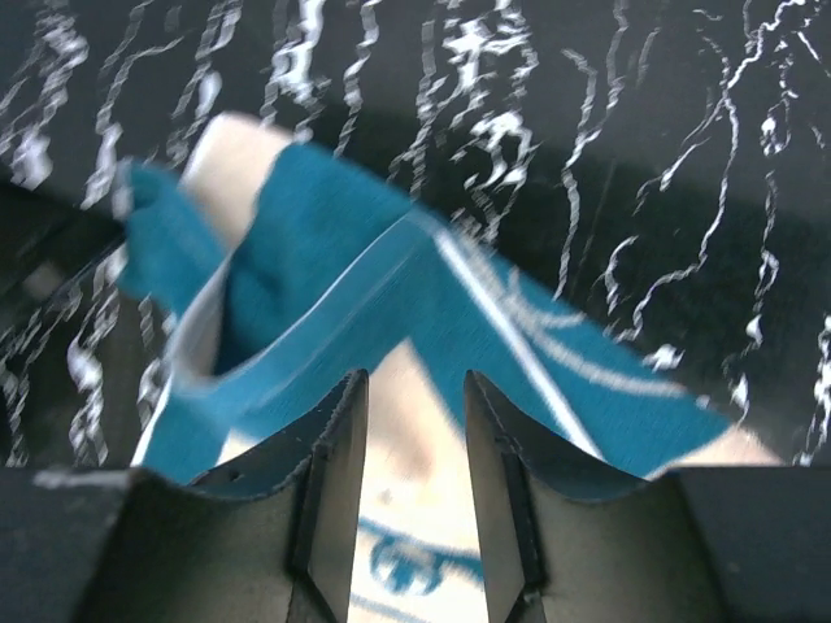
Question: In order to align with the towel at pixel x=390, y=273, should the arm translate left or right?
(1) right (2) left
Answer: (2) left

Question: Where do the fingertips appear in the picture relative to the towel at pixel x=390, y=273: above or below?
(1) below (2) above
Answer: (1) below

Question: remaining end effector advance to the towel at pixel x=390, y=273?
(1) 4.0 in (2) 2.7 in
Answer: (1) 4.0 in

